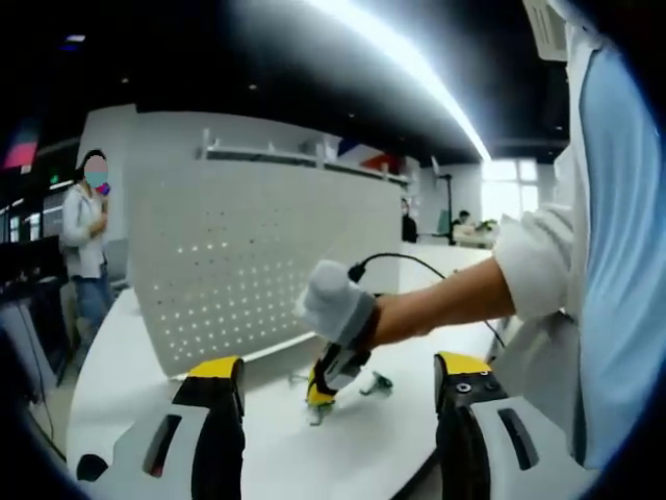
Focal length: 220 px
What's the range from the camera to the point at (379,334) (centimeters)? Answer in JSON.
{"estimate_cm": 21.7}

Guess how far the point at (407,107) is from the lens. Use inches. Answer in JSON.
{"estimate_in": 103.5}

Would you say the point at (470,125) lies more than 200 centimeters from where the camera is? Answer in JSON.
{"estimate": true}

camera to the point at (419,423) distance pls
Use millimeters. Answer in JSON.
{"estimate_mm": 220}

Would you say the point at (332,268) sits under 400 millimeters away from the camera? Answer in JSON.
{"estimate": true}

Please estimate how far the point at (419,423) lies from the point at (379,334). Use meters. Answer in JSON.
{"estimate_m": 0.162}

